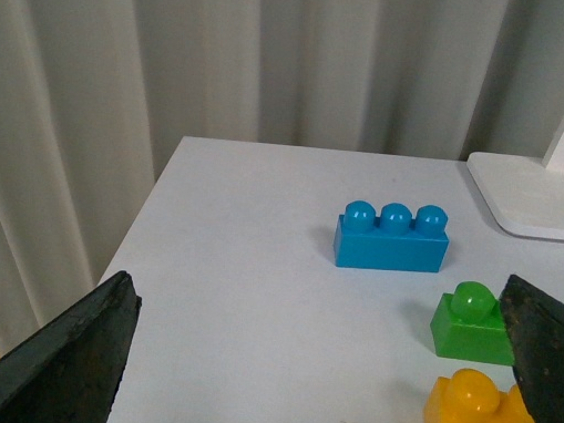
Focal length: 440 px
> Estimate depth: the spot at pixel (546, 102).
60.5 cm
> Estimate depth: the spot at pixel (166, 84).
68.9 cm
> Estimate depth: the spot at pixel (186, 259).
40.5 cm
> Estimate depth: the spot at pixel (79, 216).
84.8 cm
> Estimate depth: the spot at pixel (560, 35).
57.1 cm
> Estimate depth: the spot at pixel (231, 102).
67.5 cm
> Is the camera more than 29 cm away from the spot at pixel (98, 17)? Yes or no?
yes
